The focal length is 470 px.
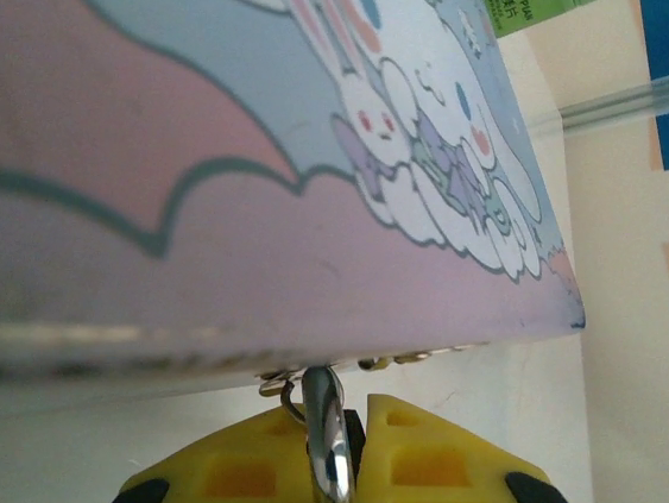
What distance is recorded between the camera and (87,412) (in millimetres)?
110

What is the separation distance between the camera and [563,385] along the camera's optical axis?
1.758 feet

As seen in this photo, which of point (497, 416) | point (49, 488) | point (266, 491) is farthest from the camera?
point (497, 416)

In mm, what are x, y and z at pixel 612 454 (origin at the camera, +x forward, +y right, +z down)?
(640, 382, 279)

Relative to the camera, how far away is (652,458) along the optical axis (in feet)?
2.019

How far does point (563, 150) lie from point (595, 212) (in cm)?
11.3

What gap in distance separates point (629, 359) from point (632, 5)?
47.9 cm

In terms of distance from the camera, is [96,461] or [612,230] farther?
[612,230]

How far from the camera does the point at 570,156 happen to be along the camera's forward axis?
0.801 meters

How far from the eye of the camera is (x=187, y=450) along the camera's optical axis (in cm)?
6.8

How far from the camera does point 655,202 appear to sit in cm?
70.9

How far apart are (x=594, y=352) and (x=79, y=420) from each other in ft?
2.429

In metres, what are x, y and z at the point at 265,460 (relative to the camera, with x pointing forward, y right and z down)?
(0.066, -0.010, 0.030)

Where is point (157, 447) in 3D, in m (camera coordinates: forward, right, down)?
(0.124, -0.047, 0.052)

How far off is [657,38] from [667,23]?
0.028 meters

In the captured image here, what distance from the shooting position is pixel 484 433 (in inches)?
12.42

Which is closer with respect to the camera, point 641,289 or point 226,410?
point 226,410

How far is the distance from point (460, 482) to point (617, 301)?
0.750m

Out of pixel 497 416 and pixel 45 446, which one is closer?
pixel 45 446

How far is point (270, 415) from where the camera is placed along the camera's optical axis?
8.0 centimetres

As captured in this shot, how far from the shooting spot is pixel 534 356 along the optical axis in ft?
1.452

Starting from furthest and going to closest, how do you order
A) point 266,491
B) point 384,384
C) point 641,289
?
point 641,289 > point 384,384 > point 266,491

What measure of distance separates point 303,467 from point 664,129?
0.878 m
